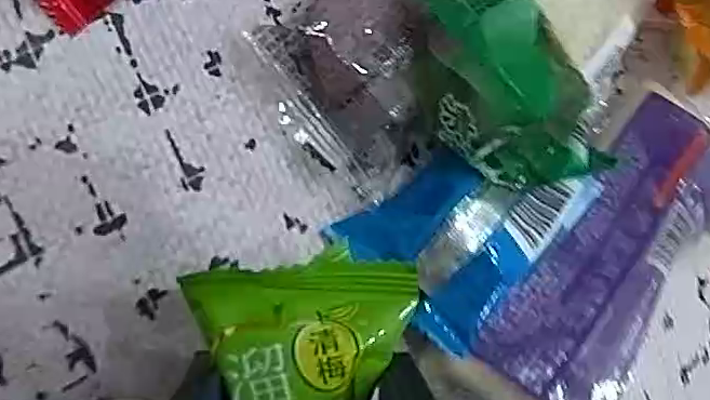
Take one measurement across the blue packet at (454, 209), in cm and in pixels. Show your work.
Real size ~ 3.7 cm
Edges: (413, 176), (529, 271)
Size in the image = sqrt((529 - 413)**2 + (271 - 176)**2) = 150 px
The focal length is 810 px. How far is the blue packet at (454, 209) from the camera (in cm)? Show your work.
Depth = focal length * real size / size in the image = 810 * 3.7 / 150 = 20.0 cm
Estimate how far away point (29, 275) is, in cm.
16.5
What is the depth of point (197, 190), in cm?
18.2
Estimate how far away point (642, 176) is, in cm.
20.8
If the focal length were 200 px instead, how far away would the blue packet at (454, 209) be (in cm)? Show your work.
Depth = focal length * real size / size in the image = 200 * 3.7 / 150 = 4.9 cm
